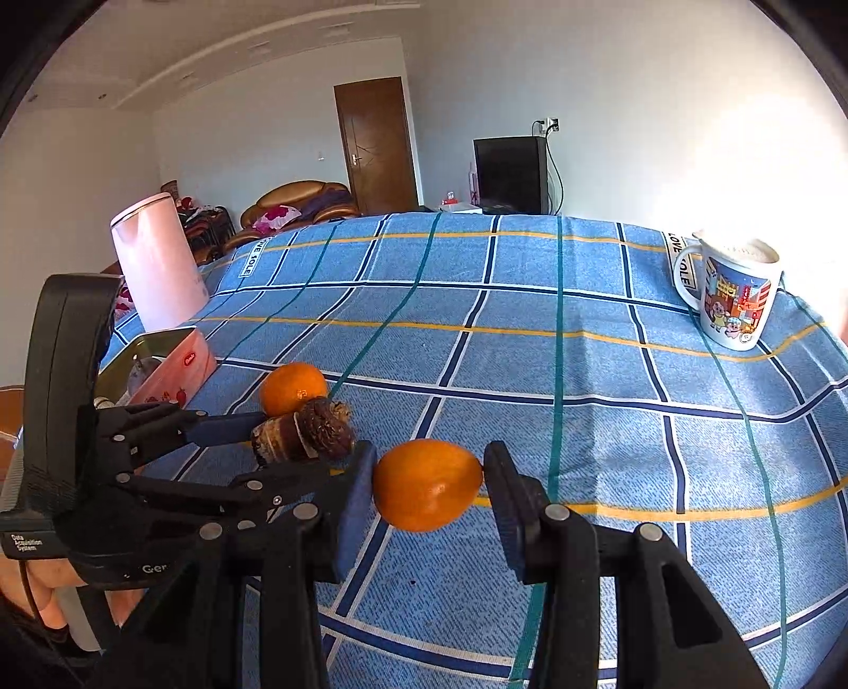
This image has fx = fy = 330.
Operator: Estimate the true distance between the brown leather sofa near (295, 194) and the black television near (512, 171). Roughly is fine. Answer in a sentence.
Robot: distance from the brown leather sofa near (295, 194) to the black television near (512, 171) is roughly 109 inches
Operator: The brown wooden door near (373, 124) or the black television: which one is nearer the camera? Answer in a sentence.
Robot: For the brown wooden door near (373, 124) versus the black television, closer to the camera is the black television.
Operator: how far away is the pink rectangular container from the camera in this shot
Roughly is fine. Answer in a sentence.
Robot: Measured from the camera, the pink rectangular container is 10 inches away.
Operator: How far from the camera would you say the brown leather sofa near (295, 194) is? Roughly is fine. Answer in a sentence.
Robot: The z-distance from the camera to the brown leather sofa near (295, 194) is 125 inches.
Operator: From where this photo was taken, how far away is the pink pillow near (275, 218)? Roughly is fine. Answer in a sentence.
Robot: The pink pillow near (275, 218) sits 117 inches from the camera.
